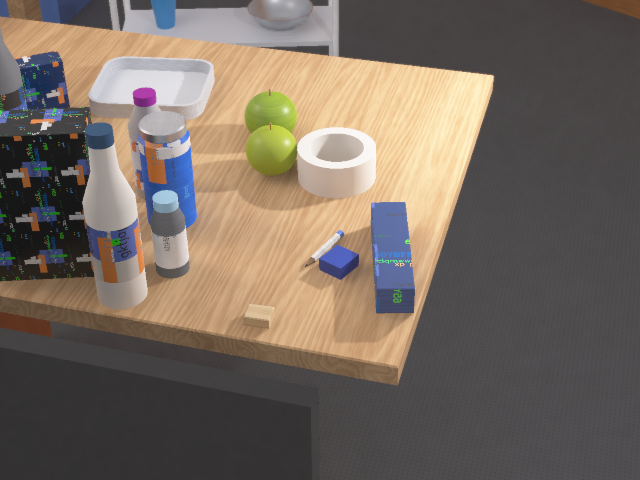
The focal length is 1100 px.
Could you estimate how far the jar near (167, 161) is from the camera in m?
1.38
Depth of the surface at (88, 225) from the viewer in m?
1.26
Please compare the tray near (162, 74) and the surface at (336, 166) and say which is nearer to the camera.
surface at (336, 166)
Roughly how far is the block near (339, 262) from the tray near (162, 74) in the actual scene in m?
0.60
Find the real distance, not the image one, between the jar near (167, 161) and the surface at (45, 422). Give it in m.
0.57
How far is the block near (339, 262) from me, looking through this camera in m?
1.36
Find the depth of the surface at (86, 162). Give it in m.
1.27
